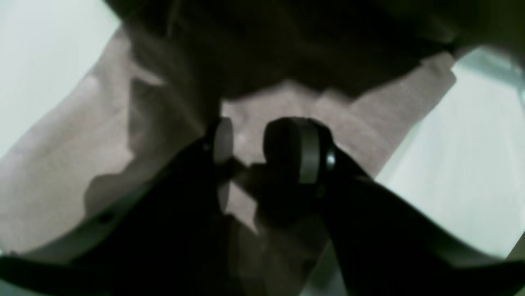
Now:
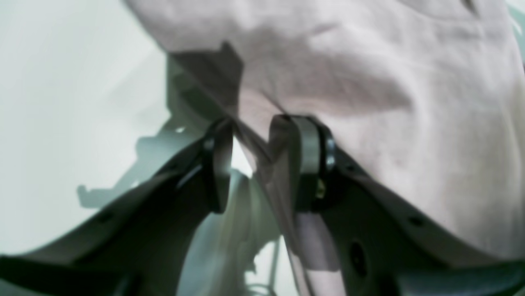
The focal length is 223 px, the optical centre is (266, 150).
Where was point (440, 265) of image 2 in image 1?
on the gripper
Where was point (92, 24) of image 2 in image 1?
out of view
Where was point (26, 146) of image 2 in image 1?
out of view
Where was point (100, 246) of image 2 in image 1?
on the gripper
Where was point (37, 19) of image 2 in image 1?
out of view
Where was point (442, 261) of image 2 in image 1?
on the gripper
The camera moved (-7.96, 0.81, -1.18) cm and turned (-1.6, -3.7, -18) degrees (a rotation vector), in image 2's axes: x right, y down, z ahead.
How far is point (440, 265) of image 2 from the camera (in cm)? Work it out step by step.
In image 1: it moves with the camera, so can't triangulate
Estimated depth ≈ 4.5 cm
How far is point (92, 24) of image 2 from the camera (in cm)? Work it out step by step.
In image 1: out of view, so can't triangulate
Estimated depth ≈ 13.0 cm
